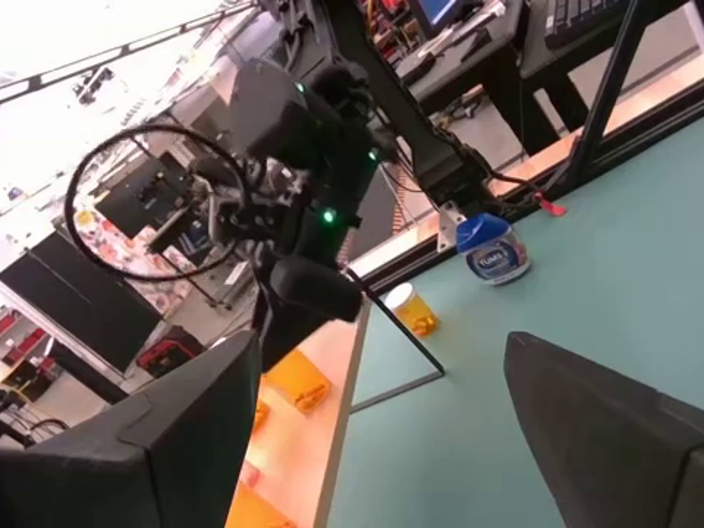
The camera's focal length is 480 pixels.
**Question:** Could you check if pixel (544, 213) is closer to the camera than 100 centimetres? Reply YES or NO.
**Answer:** YES.

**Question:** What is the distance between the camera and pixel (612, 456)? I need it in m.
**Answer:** About 0.072 metres.

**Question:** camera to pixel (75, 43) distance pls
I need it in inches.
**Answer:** About 137.2 inches.

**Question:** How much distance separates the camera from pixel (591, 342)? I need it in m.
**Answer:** About 0.456 metres.

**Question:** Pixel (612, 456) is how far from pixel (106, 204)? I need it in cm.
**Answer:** About 430.2 centimetres.

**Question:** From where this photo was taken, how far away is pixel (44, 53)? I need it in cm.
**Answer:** About 328.9 centimetres.

